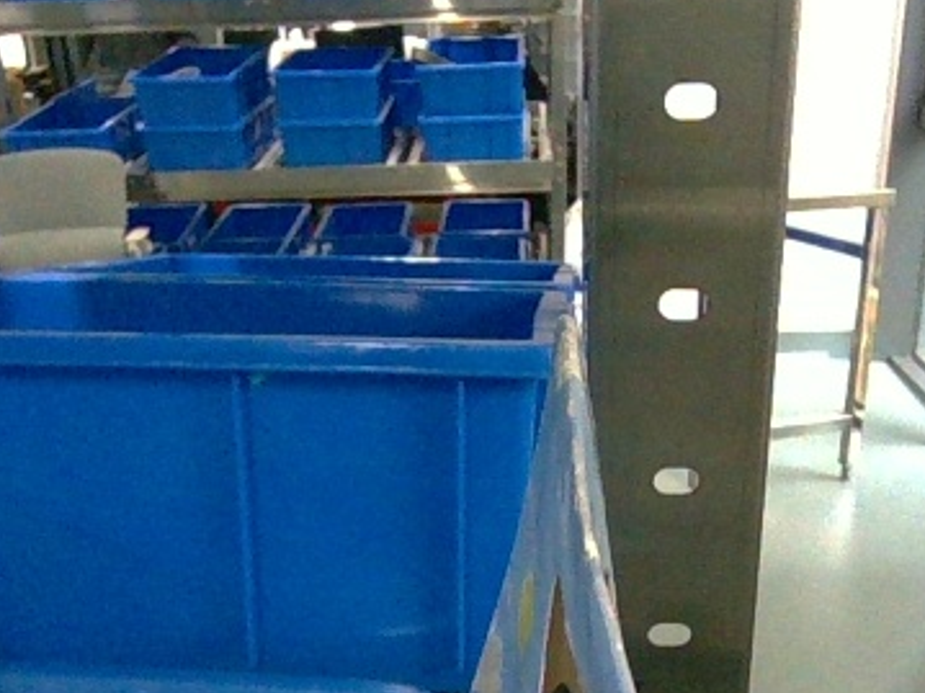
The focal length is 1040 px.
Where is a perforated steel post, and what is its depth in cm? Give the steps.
Position in the image: (686, 227)
Opposite edges: (586, 325), (776, 325)
Apparent size = 776 − 586 = 190 px
Physical size ≈ 4.8 cm
Distance = focal length × physical size ÷ apparent size = 1040 × 4.8 ÷ 190 = 26.3 cm
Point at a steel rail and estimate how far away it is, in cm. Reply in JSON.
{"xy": [691, 354], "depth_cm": 26.4}
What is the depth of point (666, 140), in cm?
26.7
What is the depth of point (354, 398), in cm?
45.2
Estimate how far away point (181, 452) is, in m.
0.464
